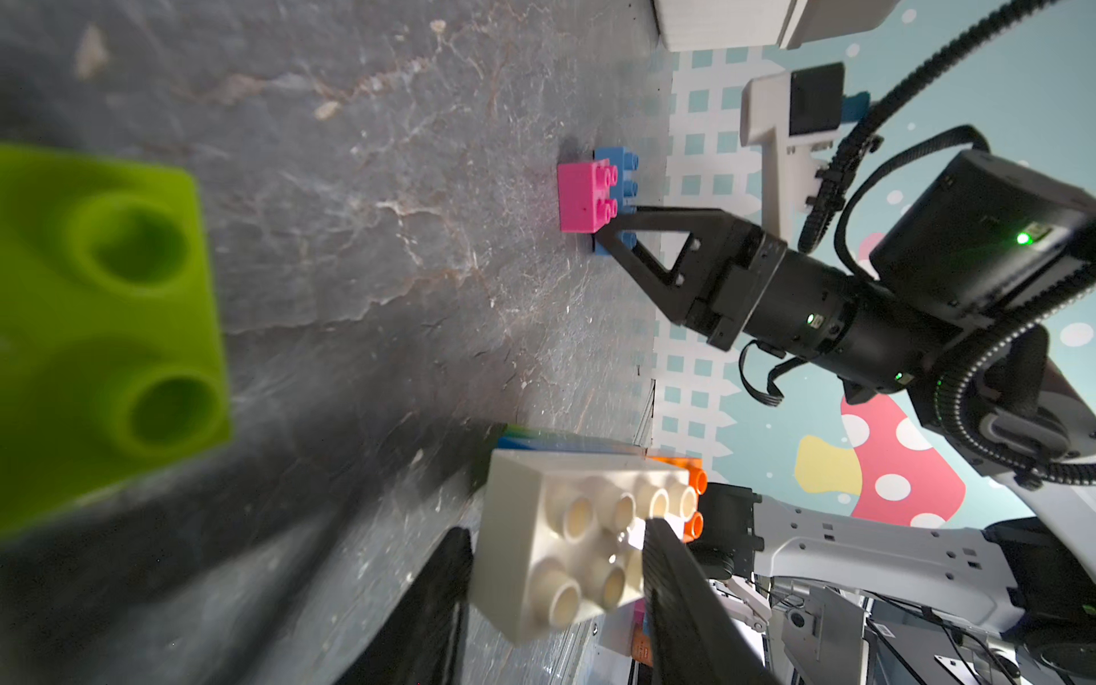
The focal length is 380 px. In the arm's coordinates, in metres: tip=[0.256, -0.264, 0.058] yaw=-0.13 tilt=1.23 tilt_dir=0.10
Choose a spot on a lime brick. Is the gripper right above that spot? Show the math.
Lime brick: pixel (107, 331)
Going straight down, the gripper lands at: (553, 549)
Error right in the image ~ -0.056 m
Error up in the image ~ 0.063 m
Image right, in the arm's axes = (cos(yaw), sin(yaw)) = (cos(-0.13), sin(-0.13)) = (0.992, -0.130)
Image up, in the arm's axes = (-sin(yaw), cos(yaw)) = (0.130, 0.992)
Move = error right * image right + error up * image up = -0.056 * (0.992, -0.130) + 0.063 * (0.130, 0.992) = (-0.047, 0.070) m
New position = tip + move = (0.256, -0.264) + (-0.047, 0.070) = (0.209, -0.194) m
Length of the move = sqrt((-0.047)**2 + 0.070**2) = 0.084 m
Lined up (within 0.02 m)? 0.084 >= 0.02, so no
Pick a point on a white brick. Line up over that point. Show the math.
White brick: pixel (563, 533)
Going straight down, the gripper lands at: (553, 549)
Error right in the image ~ -0.004 m
Error up in the image ~ 0.009 m
Image right, in the arm's axes = (cos(yaw), sin(yaw)) = (cos(-0.13), sin(-0.13)) = (0.992, -0.130)
Image up, in the arm's axes = (-sin(yaw), cos(yaw)) = (0.130, 0.992)
Move = error right * image right + error up * image up = -0.004 * (0.992, -0.130) + 0.009 * (0.130, 0.992) = (-0.003, 0.009) m
New position = tip + move = (0.256, -0.264) + (-0.003, 0.009) = (0.253, -0.255) m
Length of the move = sqrt((-0.003)**2 + 0.009**2) = 0.009 m
Lined up to begin with (within 0.02 m)? 0.009 < 0.02, so yes
